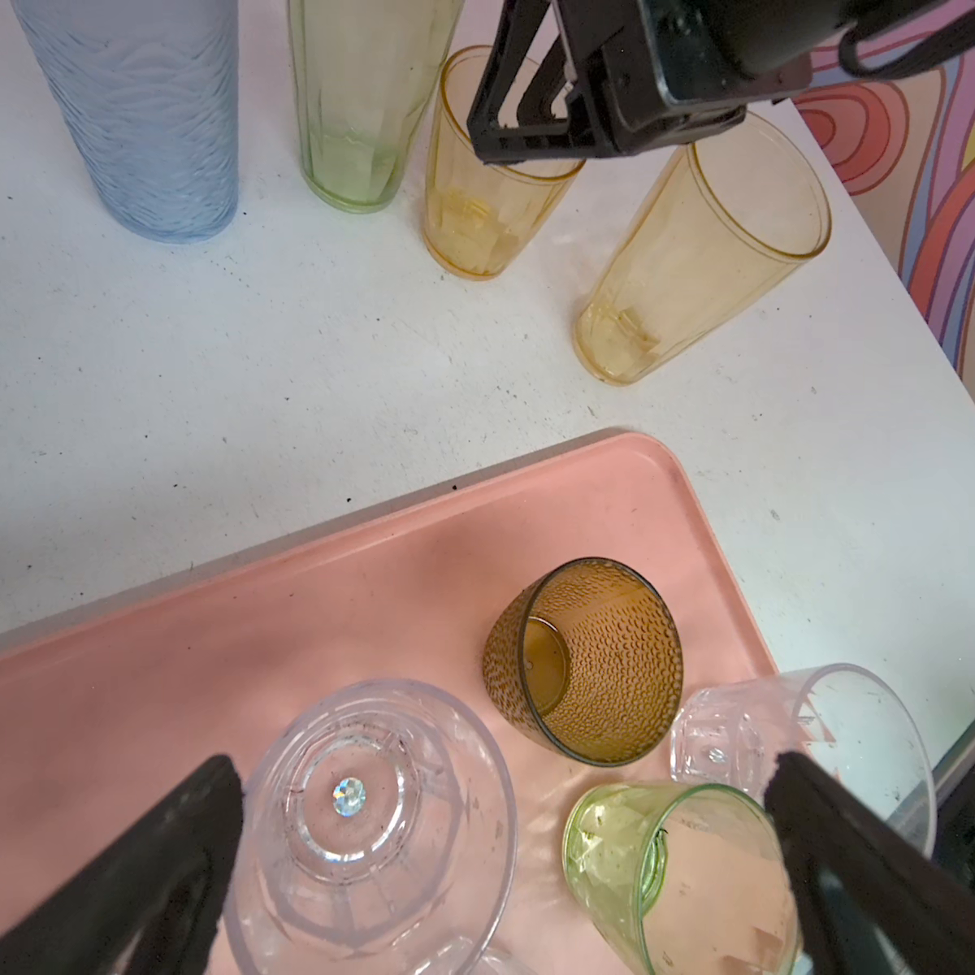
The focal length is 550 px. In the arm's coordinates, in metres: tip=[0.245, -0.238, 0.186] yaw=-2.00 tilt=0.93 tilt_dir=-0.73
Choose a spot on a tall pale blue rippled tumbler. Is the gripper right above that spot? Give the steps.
Tall pale blue rippled tumbler: at (135, 58)
Going straight down, the gripper lands at: (355, 756)
Gap right in the image ≈ -0.115 m
Gap up in the image ≈ 0.221 m
Image right, in the arm's axes = (cos(yaw), sin(yaw)) = (cos(-2.00), sin(-2.00)) = (-0.416, -0.909)
Image up, in the arm's axes = (-sin(yaw), cos(yaw)) = (0.909, -0.416)
Move = gap right · image right + gap up · image up = -0.115 · (-0.416, -0.909) + 0.221 · (0.909, -0.416) = (0.249, 0.013) m
Goal = tip + move = (0.245, -0.238) + (0.249, 0.013) = (0.494, -0.225) m
Length of the move = √(0.249² + 0.013²) = 0.249 m
Lined up (within 0.02 m)? 0.249 ≥ 0.02, so no
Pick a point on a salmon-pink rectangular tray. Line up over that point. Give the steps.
Salmon-pink rectangular tray: at (26, 760)
Going straight down, the gripper lands at: (355, 756)
Gap right in the image ≈ -0.119 m
Gap up in the image ≈ 0.001 m
Image right, in the arm's axes = (cos(yaw), sin(yaw)) = (cos(-2.00), sin(-2.00)) = (-0.416, -0.909)
Image up, in the arm's axes = (-sin(yaw), cos(yaw)) = (0.909, -0.416)
Move = gap right · image right + gap up · image up = -0.119 · (-0.416, -0.909) + 0.001 · (0.909, -0.416) = (0.050, 0.108) m
Goal = tip + move = (0.245, -0.238) + (0.050, 0.108) = (0.295, -0.130) m
Length of the move = √(0.050² + 0.108²) = 0.119 m
Lined up to begin with (within 0.02 m)? 0.119 ≥ 0.02, so no
